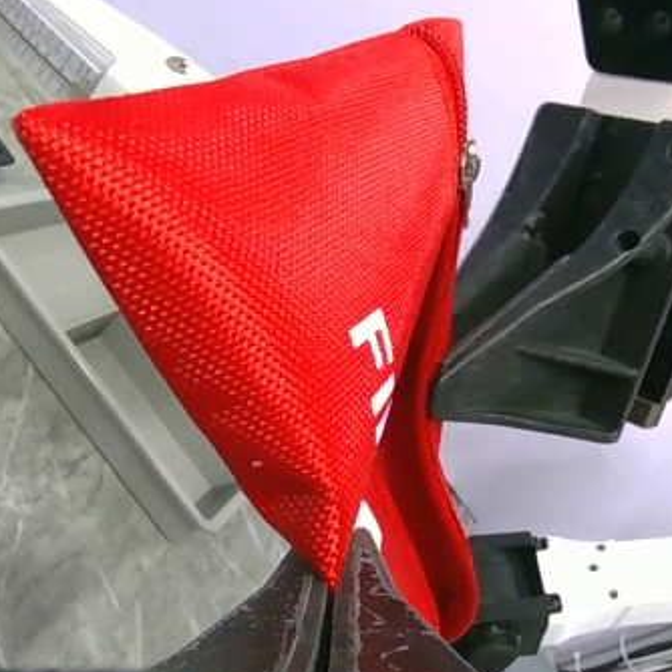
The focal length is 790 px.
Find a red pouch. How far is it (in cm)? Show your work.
Position in the image: (266, 216)
Edges: (237, 75), (344, 560)
Apparent span = √((344 − 237)² + (560 − 75)²) = 497 px
Real span ≈ 7.3 cm
Depth = focal length × real span ÷ apparent span = 790 × 7.3 ÷ 497 = 11.6 cm
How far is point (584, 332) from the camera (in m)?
0.244
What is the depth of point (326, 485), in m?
0.111
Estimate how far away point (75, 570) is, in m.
0.427
